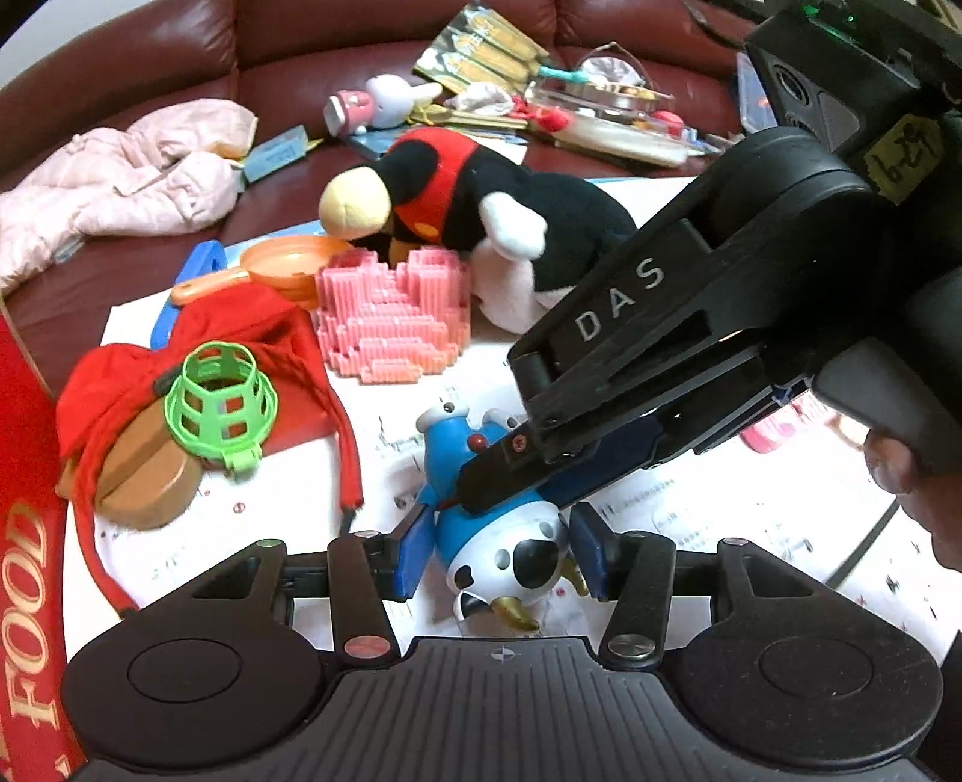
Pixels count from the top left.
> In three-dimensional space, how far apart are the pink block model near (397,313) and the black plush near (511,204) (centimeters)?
8.8 centimeters
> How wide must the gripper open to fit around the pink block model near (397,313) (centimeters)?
9.1 centimeters
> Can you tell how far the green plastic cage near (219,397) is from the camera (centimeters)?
17.8 centimeters
